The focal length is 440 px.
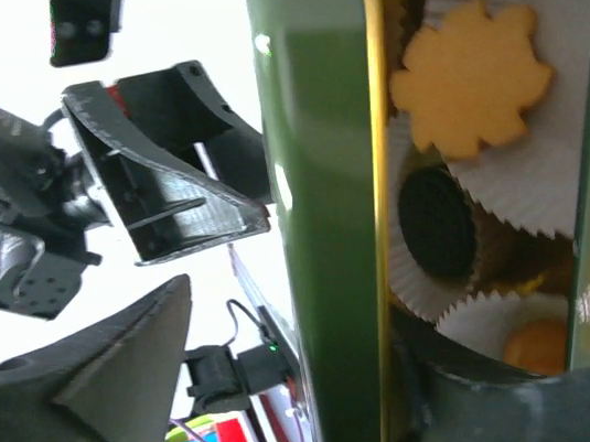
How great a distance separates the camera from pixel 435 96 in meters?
0.129

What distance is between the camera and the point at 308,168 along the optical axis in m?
0.068

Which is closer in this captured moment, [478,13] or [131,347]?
[131,347]

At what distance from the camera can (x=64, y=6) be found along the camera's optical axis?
0.224 m

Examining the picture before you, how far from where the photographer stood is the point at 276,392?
677mm

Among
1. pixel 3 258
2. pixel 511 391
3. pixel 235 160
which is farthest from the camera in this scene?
pixel 3 258

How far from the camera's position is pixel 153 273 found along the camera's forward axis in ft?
2.671

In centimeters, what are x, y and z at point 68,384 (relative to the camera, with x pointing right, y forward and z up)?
(-3.5, 6.6, -2.6)

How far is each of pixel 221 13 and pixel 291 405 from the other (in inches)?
20.93

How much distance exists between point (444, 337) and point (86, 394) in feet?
0.230

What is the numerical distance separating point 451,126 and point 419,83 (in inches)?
0.65

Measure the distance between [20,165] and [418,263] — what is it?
24.9 cm

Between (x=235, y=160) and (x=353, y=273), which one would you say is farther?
(x=235, y=160)

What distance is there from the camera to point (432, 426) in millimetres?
65

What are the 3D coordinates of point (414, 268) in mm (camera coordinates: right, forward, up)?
(41, 151, -16)

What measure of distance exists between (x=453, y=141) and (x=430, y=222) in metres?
0.027

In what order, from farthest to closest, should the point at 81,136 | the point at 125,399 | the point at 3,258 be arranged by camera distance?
the point at 3,258 → the point at 81,136 → the point at 125,399

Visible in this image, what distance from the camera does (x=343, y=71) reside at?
0.063 m

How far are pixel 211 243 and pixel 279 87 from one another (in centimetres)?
16.7

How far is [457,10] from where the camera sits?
0.409 ft

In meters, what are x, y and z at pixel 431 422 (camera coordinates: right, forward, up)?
(0.021, 0.066, -0.031)

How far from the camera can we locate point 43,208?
290mm
